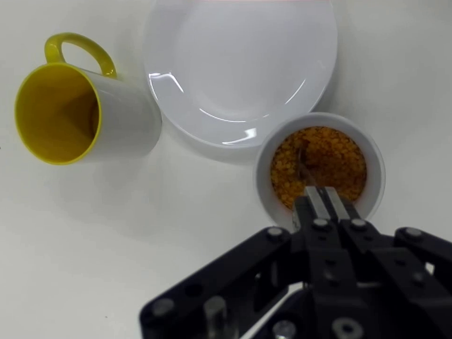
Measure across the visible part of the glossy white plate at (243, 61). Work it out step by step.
Physical size ~ 18.5 cm
Edge pixels: (148, 80), (330, 80)
Size in the image = 330 - 148 = 182 px
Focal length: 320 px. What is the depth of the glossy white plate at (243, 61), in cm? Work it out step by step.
Depth = focal length * physical size / size in the image = 320 * 18.5 / 182 = 32.5 cm
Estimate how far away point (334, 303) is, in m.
0.077
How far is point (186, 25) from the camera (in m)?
0.327
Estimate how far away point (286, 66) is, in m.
0.310
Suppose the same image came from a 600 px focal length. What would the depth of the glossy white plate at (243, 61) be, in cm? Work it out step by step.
Depth = focal length * physical size / size in the image = 600 * 18.5 / 182 = 61.0 cm
